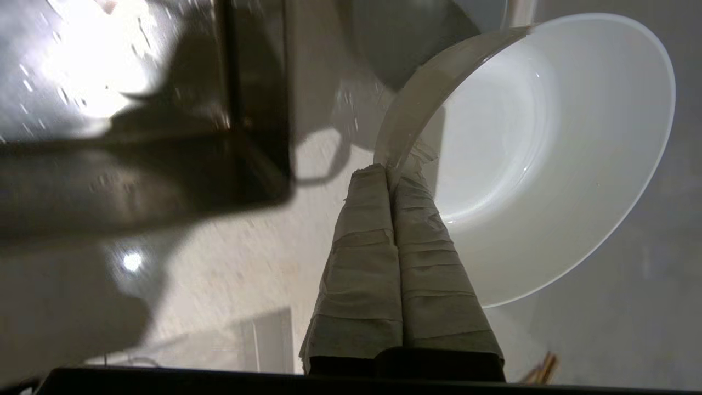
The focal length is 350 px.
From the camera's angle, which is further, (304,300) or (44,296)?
(304,300)

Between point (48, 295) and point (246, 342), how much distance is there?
0.497 feet

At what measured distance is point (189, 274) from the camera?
0.886ft

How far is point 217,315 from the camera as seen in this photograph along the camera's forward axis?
0.966 ft

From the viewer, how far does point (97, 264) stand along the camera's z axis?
9.61 inches

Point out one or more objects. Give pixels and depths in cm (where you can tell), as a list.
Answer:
- desk (241, 258): 28.5 cm
- white bowl (526, 159)

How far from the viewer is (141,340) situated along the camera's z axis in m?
0.272

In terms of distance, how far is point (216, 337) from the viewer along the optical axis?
0.994ft

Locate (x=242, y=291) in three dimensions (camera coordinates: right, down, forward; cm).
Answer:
(-9.2, 7.8, 29.7)

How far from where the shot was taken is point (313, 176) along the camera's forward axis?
0.294 metres

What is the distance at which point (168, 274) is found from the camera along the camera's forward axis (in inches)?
10.35

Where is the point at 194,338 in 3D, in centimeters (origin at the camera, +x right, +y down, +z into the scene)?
(-13.1, 11.7, 29.4)

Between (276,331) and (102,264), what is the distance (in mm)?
156

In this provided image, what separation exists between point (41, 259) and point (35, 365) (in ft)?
0.258

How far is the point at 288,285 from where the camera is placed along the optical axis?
0.317m

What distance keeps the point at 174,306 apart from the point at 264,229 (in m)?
0.091
